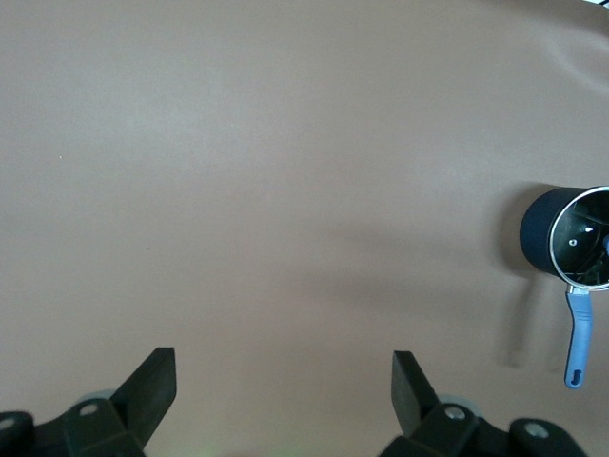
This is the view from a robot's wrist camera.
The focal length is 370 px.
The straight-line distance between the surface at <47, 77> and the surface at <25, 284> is 35 cm.
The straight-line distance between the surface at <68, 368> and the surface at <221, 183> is 44 cm.
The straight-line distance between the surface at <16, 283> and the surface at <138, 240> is 23 cm.
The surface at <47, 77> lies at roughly 59 cm from the camera.
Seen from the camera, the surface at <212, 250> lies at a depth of 65 cm.
